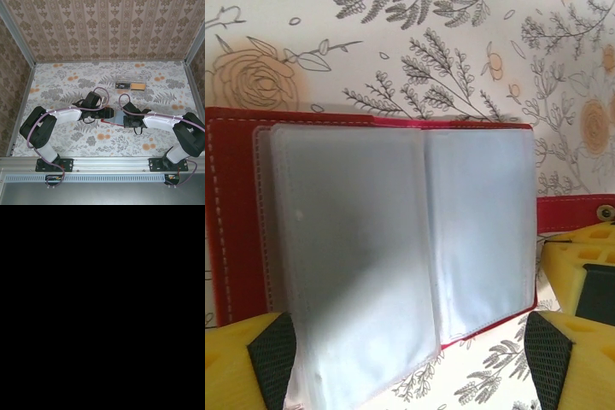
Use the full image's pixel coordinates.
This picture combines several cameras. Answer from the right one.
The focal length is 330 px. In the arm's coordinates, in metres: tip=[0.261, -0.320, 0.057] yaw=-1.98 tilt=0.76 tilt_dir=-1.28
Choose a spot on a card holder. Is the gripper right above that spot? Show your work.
Card holder: at (234, 215)
Spot straight below the gripper: (358, 302)
Error right in the image ≈ -0.039 m
Error up in the image ≈ 0.032 m
Image right, in the arm's axes = (cos(yaw), sin(yaw)) = (cos(-1.98), sin(-1.98)) = (-0.398, -0.917)
Image up, in the arm's axes = (-sin(yaw), cos(yaw)) = (0.917, -0.398)
Move = error right × image right + error up × image up = -0.039 × (-0.398, -0.917) + 0.032 × (0.917, -0.398) = (0.045, 0.023) m
Target = tip + move = (0.261, -0.320) + (0.045, 0.023) = (0.306, -0.297) m
Length of the move = √(0.045² + 0.023²) = 0.051 m
Lined up (within 0.02 m)? 0.051 ≥ 0.02, so no
